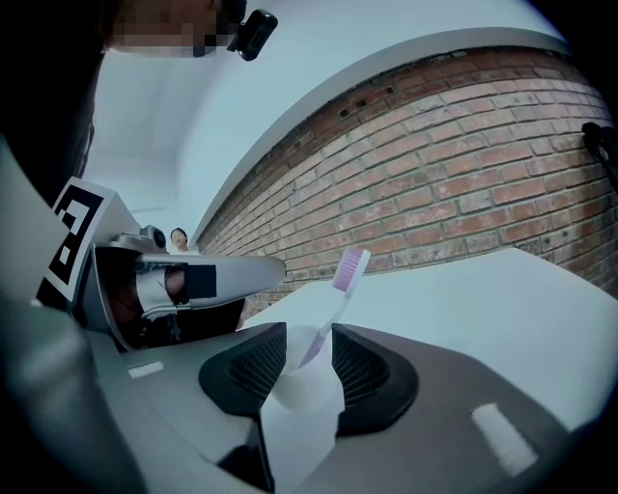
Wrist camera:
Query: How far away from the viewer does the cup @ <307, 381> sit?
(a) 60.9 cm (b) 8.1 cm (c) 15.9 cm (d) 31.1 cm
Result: c
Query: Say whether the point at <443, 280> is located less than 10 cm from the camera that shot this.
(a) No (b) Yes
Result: a
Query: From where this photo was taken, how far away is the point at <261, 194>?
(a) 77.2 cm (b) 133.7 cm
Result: a
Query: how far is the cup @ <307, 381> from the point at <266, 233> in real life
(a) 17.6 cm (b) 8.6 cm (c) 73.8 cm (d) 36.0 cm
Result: c
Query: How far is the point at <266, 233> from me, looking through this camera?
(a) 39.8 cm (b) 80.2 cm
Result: b
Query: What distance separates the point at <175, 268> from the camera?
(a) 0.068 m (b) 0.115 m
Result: a
